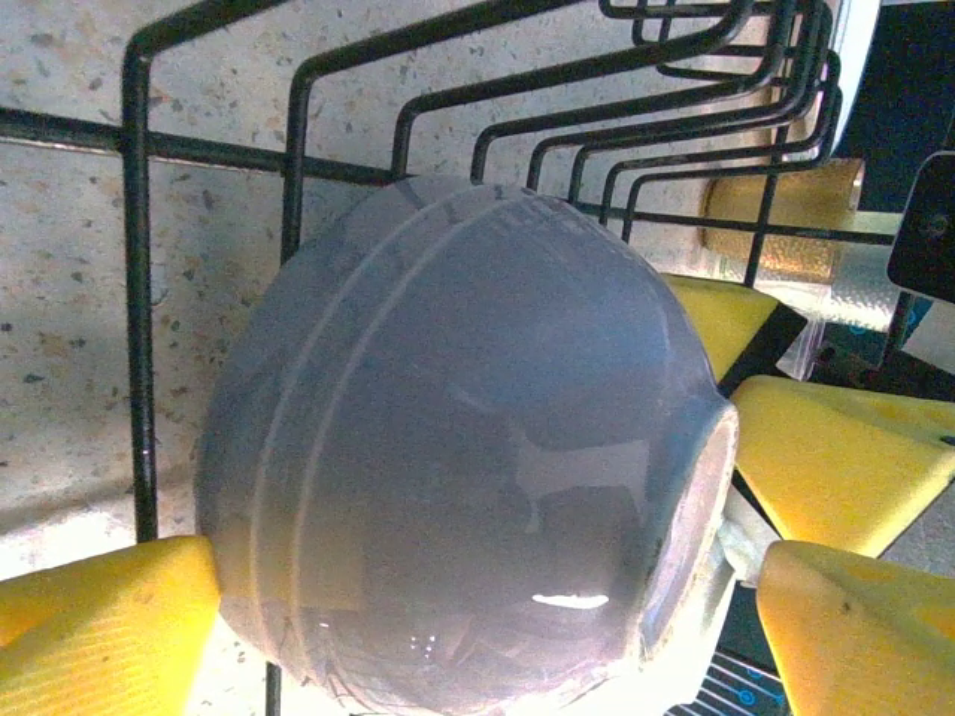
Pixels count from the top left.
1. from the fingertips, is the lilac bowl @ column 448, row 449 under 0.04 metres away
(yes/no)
Yes
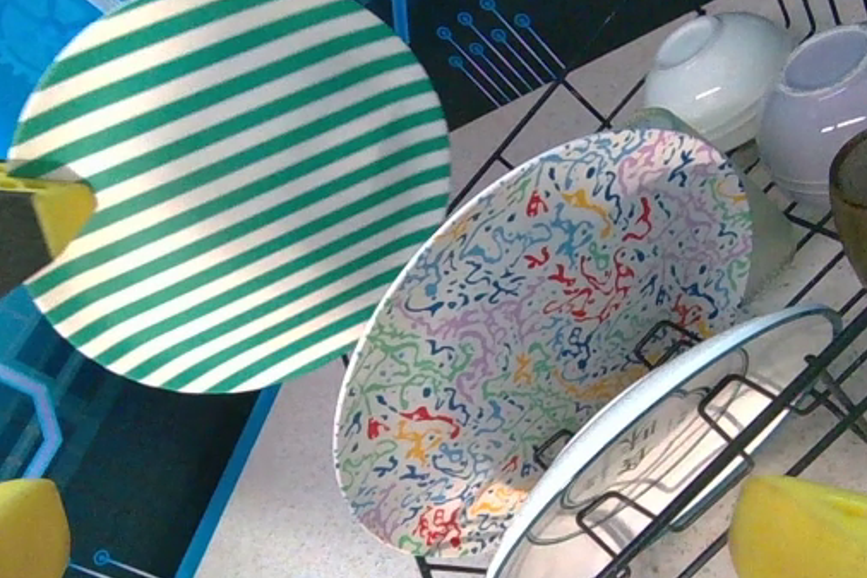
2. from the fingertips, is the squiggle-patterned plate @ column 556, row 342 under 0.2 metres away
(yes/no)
No
